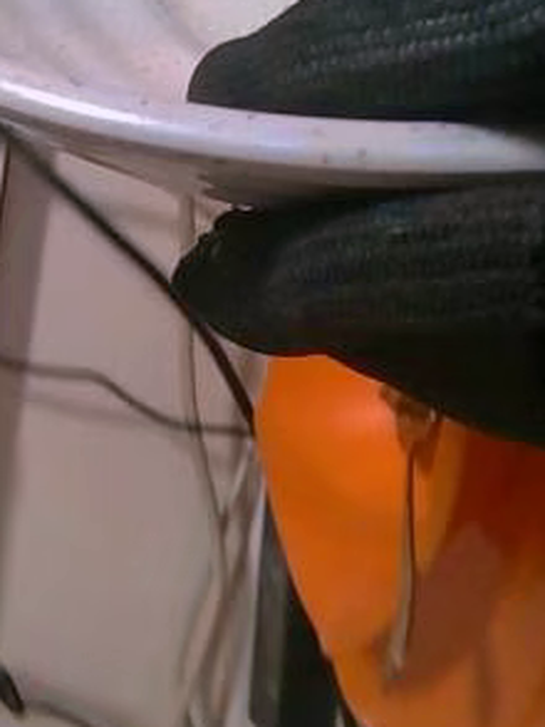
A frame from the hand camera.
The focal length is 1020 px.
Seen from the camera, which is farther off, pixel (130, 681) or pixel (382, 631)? pixel (130, 681)
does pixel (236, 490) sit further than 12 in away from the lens yes
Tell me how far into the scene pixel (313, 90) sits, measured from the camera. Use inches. ~2.7 in
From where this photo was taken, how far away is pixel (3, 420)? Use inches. ~21.9 in
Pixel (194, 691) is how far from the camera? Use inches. ~23.2 in
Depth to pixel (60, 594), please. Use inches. ~22.8 in
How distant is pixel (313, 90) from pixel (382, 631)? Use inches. ~13.6 in
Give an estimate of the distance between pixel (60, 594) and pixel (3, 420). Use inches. ~4.2 in
